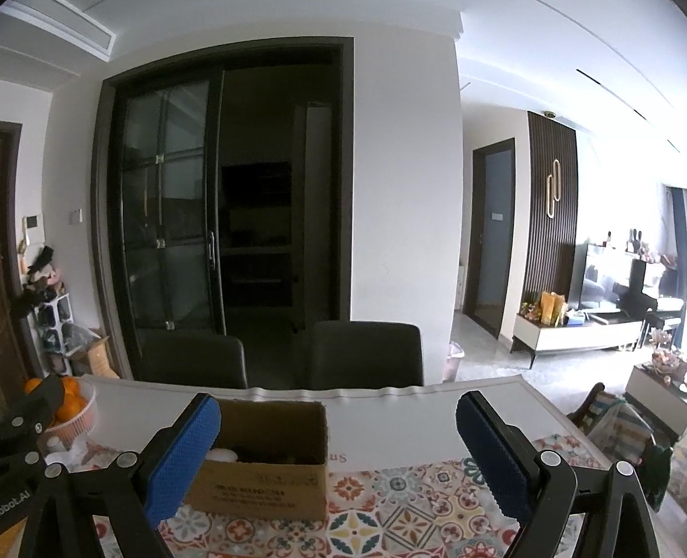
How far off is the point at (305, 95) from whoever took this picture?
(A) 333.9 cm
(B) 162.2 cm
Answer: B
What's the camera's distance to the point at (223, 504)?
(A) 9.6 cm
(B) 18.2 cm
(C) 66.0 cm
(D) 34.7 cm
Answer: D
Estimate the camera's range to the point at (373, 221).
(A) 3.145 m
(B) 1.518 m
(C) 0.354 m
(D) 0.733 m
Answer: B
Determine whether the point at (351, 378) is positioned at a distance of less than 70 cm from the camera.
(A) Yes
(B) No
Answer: B
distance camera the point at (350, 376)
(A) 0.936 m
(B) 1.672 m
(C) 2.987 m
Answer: A
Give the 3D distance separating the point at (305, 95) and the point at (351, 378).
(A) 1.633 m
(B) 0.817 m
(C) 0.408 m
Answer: A
